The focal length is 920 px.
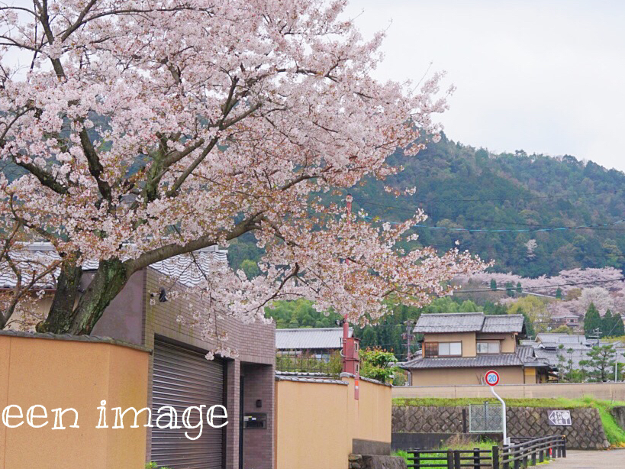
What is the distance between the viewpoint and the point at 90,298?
1294 centimetres

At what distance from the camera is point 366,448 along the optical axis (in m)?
24.5

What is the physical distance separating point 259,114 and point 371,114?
1872 mm

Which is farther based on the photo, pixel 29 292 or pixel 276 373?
pixel 276 373

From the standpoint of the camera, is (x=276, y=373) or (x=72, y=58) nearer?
(x=72, y=58)

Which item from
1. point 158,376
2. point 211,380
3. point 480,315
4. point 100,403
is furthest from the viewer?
point 480,315

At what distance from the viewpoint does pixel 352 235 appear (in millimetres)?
13972

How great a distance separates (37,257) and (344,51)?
8.51 m

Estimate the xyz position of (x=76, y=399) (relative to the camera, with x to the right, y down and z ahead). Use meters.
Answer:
(-2.99, 2.09, 12.12)

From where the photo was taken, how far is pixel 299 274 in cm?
1448

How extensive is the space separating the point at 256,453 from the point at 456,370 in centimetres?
3656

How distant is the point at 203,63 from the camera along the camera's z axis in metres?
12.9

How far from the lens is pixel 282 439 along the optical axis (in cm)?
2117

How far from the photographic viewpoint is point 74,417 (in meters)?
12.1

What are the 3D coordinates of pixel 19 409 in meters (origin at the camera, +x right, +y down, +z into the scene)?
(-3.50, 2.09, 11.47)

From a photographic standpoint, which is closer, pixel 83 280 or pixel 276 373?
pixel 83 280

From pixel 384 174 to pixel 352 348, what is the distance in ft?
36.5

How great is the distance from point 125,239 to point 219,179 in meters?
2.50

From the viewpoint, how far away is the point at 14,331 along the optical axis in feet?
37.9

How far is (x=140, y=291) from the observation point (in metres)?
15.1

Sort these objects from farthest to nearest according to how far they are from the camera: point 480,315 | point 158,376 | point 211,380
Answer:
1. point 480,315
2. point 211,380
3. point 158,376

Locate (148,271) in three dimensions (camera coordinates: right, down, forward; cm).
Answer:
(-264, 59, 1523)

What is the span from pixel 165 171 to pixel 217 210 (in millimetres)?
944
